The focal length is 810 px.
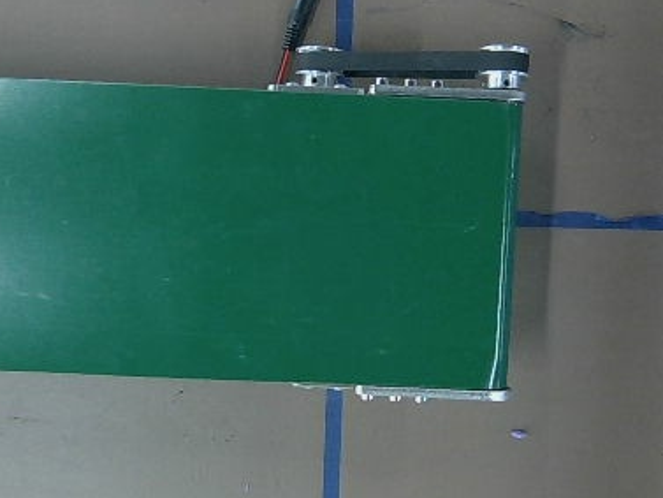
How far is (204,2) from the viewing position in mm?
476

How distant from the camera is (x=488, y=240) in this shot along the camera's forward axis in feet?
1.365

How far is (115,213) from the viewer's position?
0.416m

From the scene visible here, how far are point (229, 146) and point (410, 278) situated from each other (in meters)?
0.114

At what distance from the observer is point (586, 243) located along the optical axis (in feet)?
1.595

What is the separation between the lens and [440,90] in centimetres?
41.4

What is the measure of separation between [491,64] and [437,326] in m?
0.136

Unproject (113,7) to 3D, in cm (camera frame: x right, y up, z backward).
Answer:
(-12.7, 14.0, -47.6)

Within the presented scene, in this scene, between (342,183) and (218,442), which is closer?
(342,183)

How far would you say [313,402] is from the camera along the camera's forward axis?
1.609 ft

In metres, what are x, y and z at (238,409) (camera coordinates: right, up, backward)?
(-0.056, -0.097, -0.490)

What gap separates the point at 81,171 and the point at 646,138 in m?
0.323

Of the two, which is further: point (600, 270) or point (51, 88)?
point (600, 270)

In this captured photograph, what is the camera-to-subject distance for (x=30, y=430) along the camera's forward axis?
1.608 feet

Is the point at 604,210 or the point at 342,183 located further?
the point at 604,210

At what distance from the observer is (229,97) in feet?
1.351

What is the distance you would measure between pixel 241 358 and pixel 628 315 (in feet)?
0.778

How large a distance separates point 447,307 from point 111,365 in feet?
0.574

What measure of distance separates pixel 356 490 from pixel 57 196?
0.245 metres

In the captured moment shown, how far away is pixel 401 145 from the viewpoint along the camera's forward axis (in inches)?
16.25

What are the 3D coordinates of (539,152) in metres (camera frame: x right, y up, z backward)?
(0.123, 0.058, -0.483)
